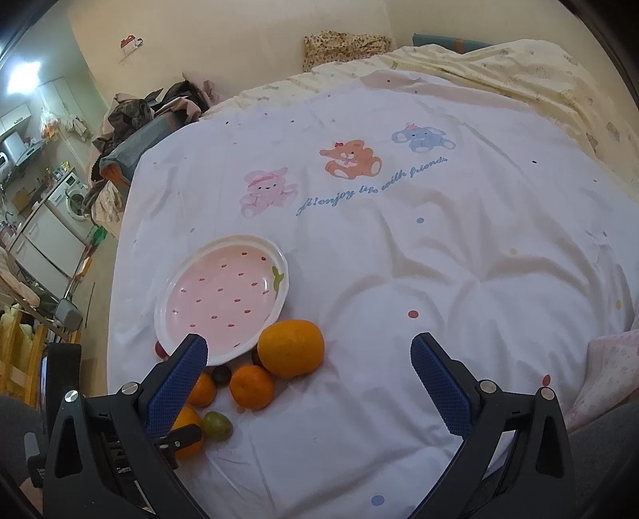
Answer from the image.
### i need the depth for point (233, 327)
No need to be exact. Say it as you would aloud.
Twenty-eight centimetres.

### camera to point (135, 150) distance pls
No need to be exact. Say it as you would aloud.
Fifty-one centimetres.

### Is point (442, 228) at a shallower depth than point (444, 98)? Answer yes or no.
Yes.

### What is the Euclidean distance between point (323, 440) and point (436, 234)? No need to be exact. Say it as you would aloud.
Twenty-six centimetres.

